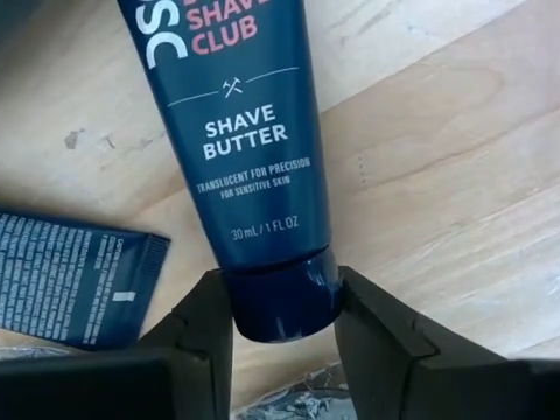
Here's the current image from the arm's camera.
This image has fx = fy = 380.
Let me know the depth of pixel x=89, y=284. approximately 102 millimetres
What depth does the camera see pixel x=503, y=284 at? approximately 116 millimetres
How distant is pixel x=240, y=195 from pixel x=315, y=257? approximately 23 millimetres
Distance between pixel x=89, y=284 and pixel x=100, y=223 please approximately 18 millimetres
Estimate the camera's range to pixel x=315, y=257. approximately 88 millimetres
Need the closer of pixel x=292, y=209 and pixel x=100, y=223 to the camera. pixel x=292, y=209
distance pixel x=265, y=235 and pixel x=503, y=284 approximately 78 millimetres
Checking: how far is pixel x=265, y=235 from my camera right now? approximately 83 millimetres
